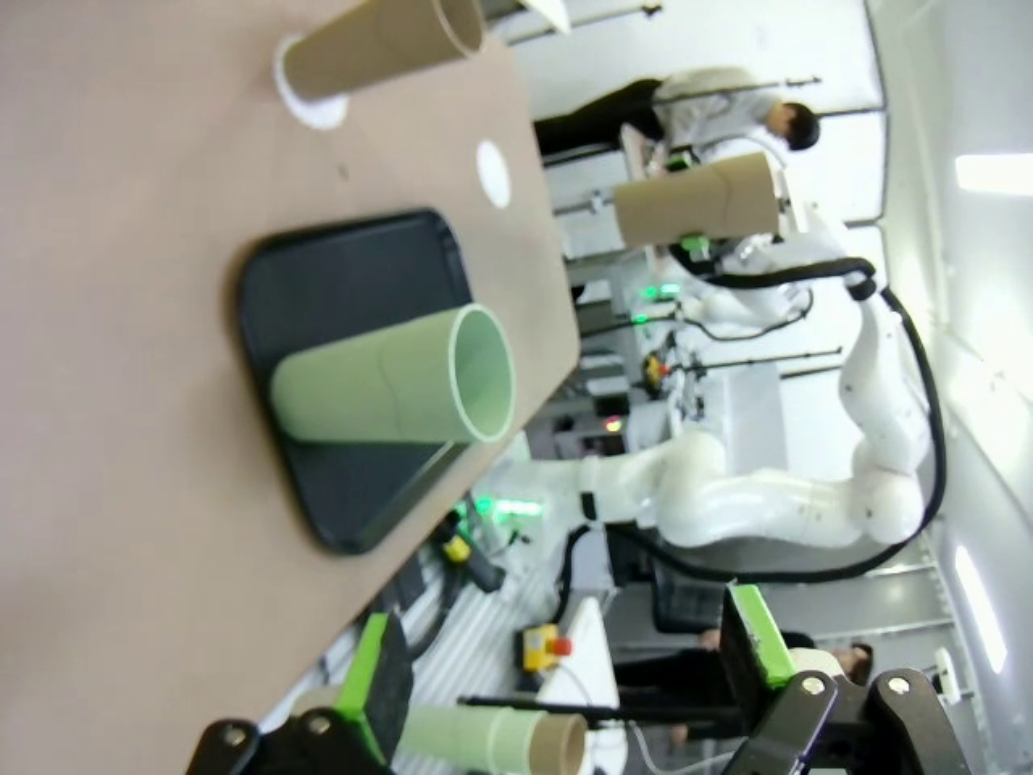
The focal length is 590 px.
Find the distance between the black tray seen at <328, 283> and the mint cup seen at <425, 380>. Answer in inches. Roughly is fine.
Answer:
Straight line: 7 in.
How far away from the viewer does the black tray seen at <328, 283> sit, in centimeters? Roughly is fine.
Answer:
The camera is 47 cm from the black tray seen at <328, 283>.
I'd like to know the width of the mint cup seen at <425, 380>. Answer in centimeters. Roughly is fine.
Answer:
7 cm or so.
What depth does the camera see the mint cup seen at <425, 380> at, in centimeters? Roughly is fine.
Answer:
33 cm.
